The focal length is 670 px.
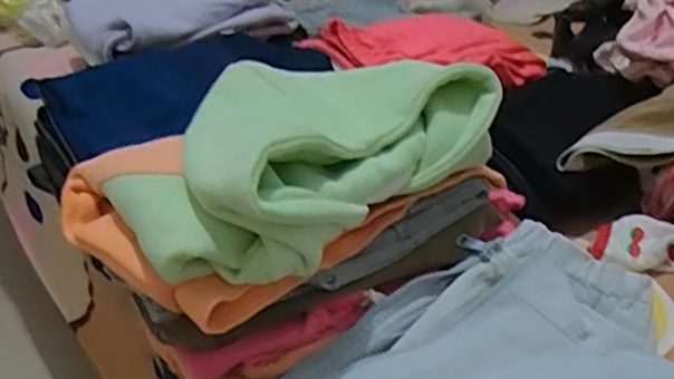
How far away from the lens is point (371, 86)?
0.58 m

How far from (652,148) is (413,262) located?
266mm

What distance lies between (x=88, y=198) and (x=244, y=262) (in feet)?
0.50

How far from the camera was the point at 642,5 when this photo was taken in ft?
2.56

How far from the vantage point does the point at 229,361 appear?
1.571 feet

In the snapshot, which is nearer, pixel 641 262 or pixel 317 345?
pixel 317 345

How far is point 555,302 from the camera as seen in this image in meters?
0.49

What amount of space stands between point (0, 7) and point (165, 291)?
88.4 centimetres

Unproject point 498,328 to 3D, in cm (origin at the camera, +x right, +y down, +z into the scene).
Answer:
(11.5, 9.9, 47.7)

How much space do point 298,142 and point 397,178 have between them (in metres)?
0.10

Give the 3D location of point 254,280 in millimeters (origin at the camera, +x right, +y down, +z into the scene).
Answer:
(-54, 60, 441)

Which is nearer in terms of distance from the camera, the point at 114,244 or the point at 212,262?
the point at 212,262

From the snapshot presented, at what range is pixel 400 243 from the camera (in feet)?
1.75

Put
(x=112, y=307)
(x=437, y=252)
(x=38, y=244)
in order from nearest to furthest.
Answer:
(x=437, y=252) → (x=112, y=307) → (x=38, y=244)

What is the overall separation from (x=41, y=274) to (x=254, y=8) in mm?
697

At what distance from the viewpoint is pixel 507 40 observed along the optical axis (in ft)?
3.01

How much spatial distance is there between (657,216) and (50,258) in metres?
1.03

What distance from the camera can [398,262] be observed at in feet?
1.75

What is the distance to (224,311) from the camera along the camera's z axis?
435mm

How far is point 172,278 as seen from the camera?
41.8 centimetres

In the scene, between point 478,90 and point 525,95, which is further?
point 525,95

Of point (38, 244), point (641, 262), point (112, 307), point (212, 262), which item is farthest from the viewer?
point (38, 244)

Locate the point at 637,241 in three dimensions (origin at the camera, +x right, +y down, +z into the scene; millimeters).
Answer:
(277, 48, 617)
